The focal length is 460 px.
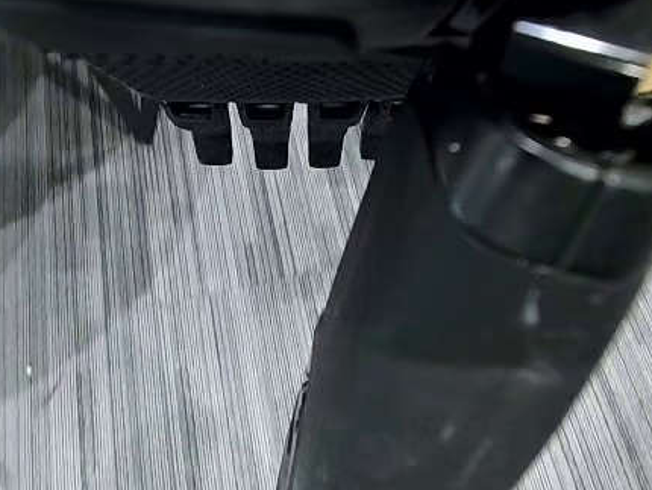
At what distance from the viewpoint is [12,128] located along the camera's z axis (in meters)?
0.695

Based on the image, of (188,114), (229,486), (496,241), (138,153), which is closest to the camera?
(496,241)

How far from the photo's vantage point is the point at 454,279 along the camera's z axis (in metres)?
0.050

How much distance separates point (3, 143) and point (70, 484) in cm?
50.5

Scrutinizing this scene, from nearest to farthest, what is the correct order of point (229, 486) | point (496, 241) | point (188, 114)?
1. point (496, 241)
2. point (188, 114)
3. point (229, 486)

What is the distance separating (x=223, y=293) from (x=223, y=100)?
56.5 cm

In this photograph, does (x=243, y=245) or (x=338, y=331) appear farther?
(x=243, y=245)

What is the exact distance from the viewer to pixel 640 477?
577 millimetres

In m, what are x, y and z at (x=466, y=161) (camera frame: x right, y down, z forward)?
(0.014, -0.008, 0.046)

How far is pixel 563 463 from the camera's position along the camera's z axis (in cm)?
57.7

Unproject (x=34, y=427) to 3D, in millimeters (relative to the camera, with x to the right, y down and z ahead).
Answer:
(-369, 229, 577)

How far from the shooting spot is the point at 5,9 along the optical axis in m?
0.050

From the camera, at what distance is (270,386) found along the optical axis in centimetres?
59.8

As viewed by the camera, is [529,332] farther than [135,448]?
No

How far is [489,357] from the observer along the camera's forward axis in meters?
0.053

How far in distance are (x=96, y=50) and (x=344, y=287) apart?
0.153 feet

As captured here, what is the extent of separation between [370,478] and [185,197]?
0.645 meters

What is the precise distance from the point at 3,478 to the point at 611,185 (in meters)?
0.727

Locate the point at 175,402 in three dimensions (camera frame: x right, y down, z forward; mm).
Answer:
(-193, 200, 590)

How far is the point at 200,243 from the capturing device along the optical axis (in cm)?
65.1

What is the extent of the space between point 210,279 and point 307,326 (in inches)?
5.88

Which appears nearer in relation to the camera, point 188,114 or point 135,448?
point 188,114

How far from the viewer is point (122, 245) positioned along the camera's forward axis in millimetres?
647
